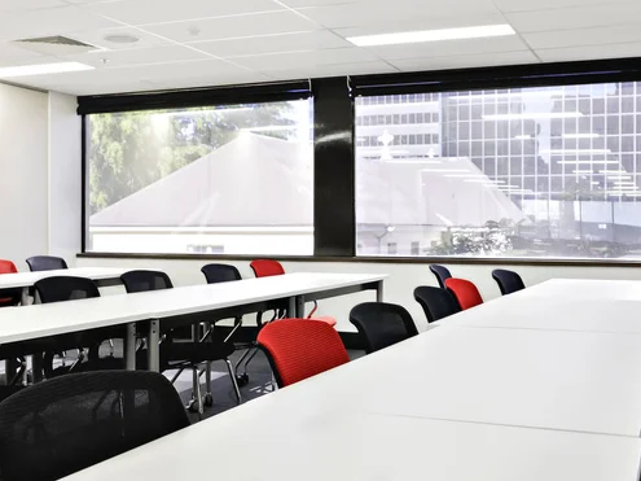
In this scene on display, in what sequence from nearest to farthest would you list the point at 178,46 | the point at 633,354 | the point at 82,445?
the point at 82,445 → the point at 633,354 → the point at 178,46

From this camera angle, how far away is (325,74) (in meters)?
7.32

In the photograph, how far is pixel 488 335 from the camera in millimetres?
3032

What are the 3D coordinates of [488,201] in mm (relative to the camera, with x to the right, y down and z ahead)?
(1641, -379, 7112)

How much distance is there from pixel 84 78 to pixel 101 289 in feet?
7.79

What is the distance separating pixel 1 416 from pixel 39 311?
235cm

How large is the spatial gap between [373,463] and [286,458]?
0.17 meters

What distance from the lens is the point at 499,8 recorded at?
5049mm

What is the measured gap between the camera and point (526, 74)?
6.75 m

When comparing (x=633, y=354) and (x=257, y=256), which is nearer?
(x=633, y=354)

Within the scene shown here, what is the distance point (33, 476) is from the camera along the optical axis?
1.45 metres

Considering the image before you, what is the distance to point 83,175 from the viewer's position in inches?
344

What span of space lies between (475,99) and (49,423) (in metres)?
6.27

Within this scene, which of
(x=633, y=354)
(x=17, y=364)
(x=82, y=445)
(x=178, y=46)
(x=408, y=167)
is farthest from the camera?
(x=408, y=167)

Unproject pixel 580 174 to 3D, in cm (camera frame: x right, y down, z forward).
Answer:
(243, -62, 681)

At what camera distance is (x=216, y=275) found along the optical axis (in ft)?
19.8

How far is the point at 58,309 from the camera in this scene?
12.3ft

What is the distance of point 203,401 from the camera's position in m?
4.99

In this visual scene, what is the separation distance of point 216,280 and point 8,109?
344 centimetres

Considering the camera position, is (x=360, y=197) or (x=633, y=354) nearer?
(x=633, y=354)

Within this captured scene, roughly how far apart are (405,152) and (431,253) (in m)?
1.07

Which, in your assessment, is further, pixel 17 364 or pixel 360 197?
pixel 360 197

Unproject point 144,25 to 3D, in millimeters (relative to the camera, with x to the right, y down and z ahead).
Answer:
(-1319, -1610, 5499)
